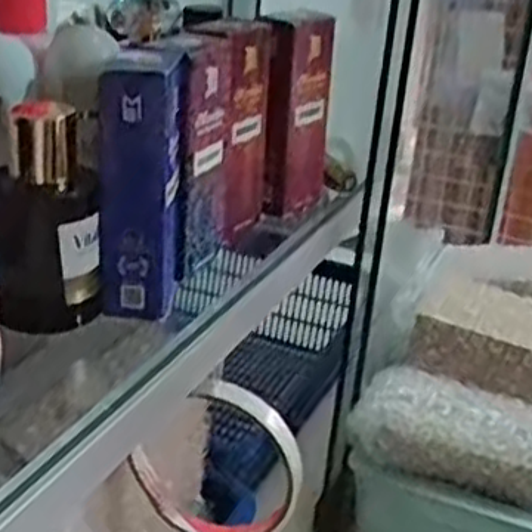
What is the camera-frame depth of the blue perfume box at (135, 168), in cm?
38.9
